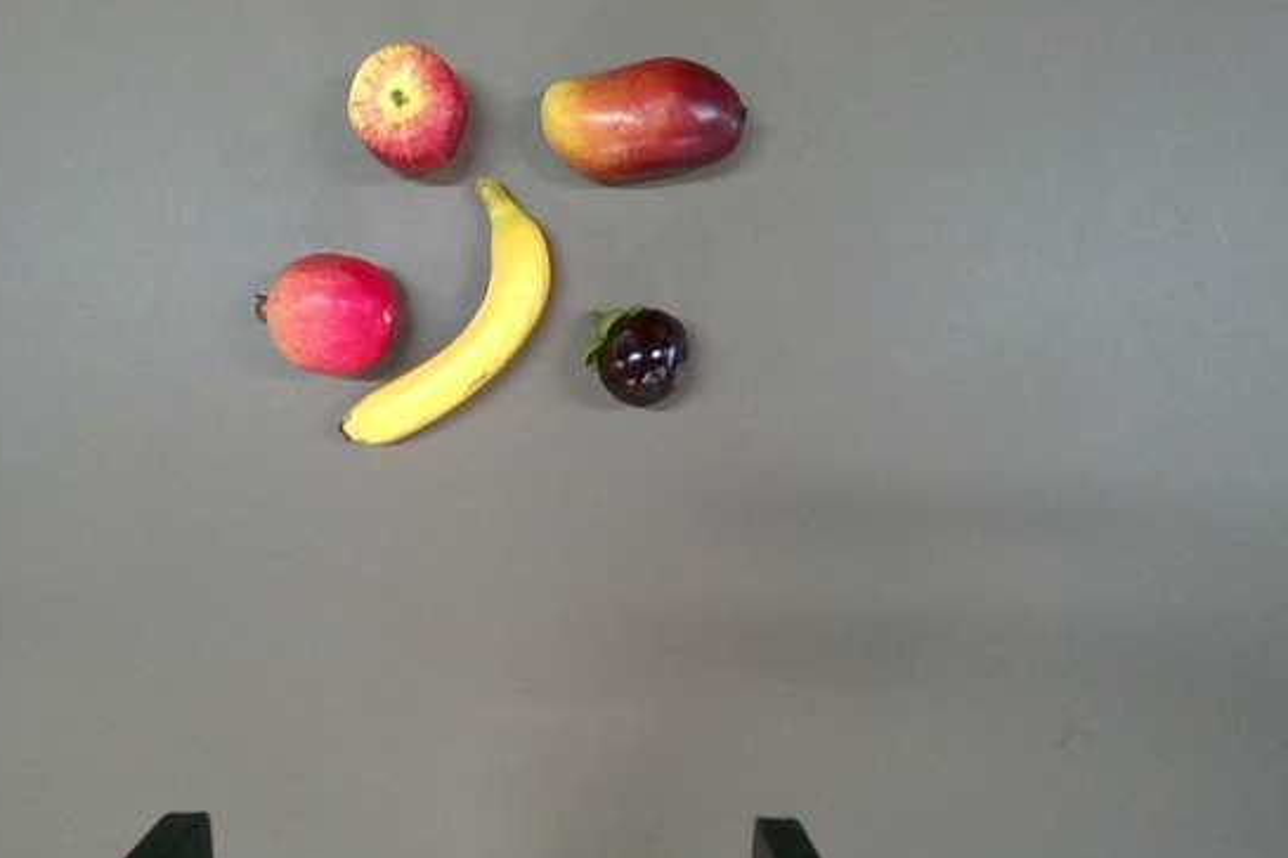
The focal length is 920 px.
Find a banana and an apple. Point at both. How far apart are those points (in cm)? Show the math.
Banana: at (433, 388), depth ≈ 58.6 cm
Apple: at (407, 105), depth ≈ 53.1 cm
Offset in the image plane ≈ 15.8 cm
Depth offset = 58.6 - 53.1 = 5.5 cm
Distance = √(offset in the image plane² + depth offset²) = √(15.8² + 5.5²) = 16.7 cm
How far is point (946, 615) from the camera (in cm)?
63.4
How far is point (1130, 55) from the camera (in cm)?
56.7
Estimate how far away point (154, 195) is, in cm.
60.7
